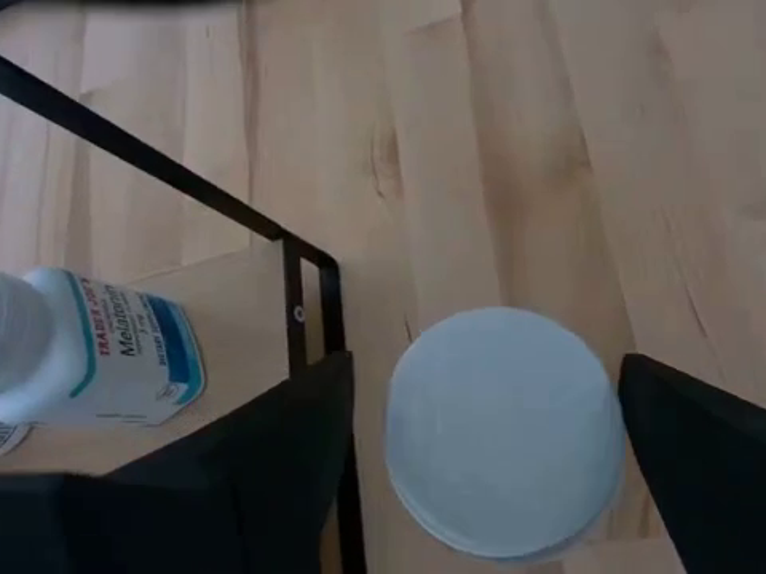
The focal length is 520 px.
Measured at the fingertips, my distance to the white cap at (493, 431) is 1 centimetre.
